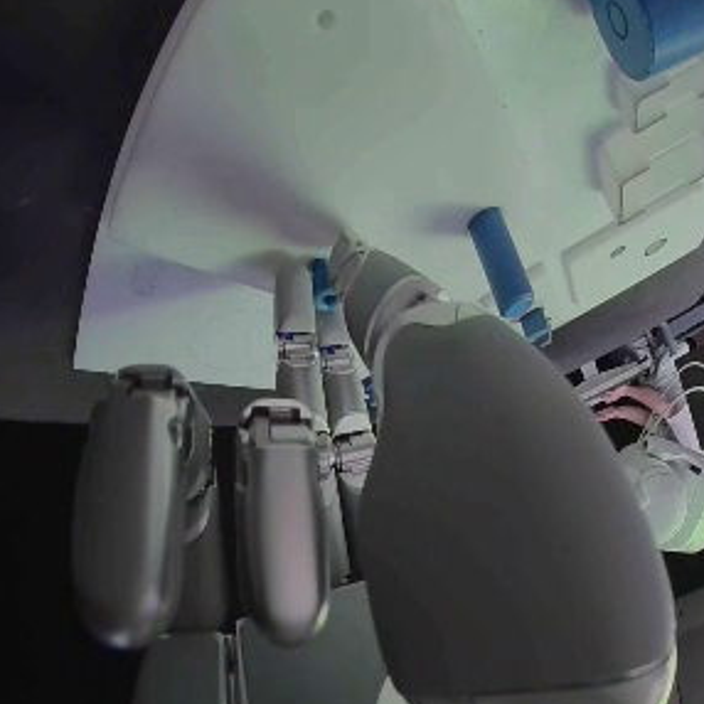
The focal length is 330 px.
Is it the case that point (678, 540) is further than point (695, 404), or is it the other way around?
point (695, 404)

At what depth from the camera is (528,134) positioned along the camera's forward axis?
11.2 centimetres

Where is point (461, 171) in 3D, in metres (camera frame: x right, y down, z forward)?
(0.042, -0.059, 0.123)

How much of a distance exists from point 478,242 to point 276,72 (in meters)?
0.095

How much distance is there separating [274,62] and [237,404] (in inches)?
9.64

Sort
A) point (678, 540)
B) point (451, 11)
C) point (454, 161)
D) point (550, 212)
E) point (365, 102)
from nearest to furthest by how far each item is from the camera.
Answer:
point (451, 11)
point (365, 102)
point (454, 161)
point (550, 212)
point (678, 540)

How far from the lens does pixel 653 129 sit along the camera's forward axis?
92 mm

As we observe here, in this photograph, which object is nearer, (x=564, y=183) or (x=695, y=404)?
(x=564, y=183)

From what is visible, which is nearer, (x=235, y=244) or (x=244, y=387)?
(x=235, y=244)

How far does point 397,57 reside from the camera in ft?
0.270

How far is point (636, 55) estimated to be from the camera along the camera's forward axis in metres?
0.056

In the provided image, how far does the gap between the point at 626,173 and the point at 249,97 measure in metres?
0.153

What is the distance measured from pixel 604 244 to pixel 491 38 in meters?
0.165

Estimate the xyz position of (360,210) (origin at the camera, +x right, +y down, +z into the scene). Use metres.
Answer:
(0.003, -0.046, 0.131)

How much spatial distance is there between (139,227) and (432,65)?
10.3 cm

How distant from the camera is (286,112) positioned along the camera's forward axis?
8.9cm

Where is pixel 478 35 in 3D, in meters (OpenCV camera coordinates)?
(0.034, -0.077, 0.079)

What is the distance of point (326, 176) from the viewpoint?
4.43 inches

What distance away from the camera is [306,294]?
0.440 feet

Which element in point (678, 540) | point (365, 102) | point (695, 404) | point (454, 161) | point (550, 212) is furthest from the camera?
point (695, 404)

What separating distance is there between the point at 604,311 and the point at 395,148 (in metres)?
0.372

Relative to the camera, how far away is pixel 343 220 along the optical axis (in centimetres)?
13.3

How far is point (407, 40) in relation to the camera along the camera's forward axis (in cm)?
7.9
